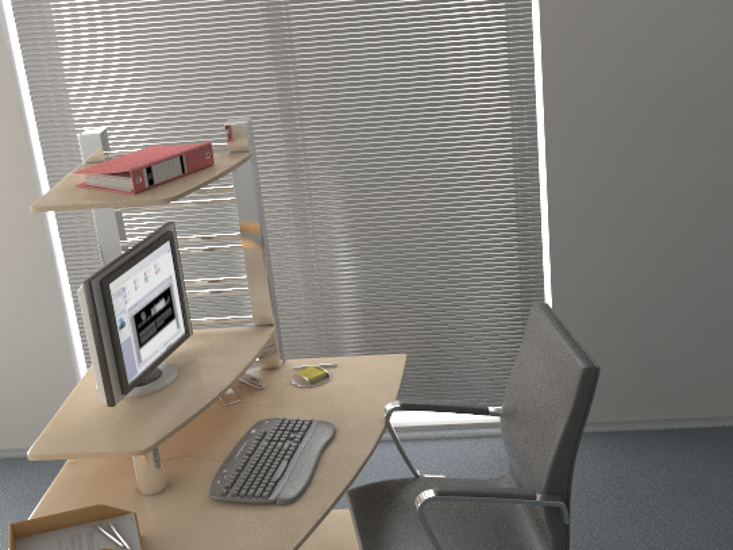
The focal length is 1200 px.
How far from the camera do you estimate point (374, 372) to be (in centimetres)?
389

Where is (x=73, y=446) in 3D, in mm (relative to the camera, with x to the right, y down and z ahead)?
(-796, 467, 3248)

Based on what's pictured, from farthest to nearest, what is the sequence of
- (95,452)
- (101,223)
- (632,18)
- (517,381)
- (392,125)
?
1. (392,125)
2. (632,18)
3. (101,223)
4. (517,381)
5. (95,452)

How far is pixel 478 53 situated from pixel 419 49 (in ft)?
0.73

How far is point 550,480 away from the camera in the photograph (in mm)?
3118

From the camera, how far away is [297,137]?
467cm

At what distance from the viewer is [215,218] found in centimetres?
483

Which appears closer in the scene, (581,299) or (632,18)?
(632,18)

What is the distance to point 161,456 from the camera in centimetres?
327

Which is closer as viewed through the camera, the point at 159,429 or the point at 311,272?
the point at 159,429

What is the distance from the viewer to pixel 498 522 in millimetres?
3392

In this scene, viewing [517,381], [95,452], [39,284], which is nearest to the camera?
[95,452]

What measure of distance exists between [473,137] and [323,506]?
194 cm

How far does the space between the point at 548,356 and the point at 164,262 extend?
118 cm

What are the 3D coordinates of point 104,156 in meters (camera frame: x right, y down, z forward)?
(-0.82, -0.37, 3.80)

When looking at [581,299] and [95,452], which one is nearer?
[95,452]

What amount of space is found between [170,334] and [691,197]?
2.09 meters

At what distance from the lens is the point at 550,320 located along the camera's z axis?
3.34 m

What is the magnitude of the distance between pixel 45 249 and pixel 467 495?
8.16 ft

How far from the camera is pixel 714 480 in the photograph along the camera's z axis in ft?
14.6

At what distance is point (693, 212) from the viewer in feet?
14.9

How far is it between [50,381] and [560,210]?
7.38ft

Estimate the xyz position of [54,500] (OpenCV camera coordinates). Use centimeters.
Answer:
(-86, 62, 330)
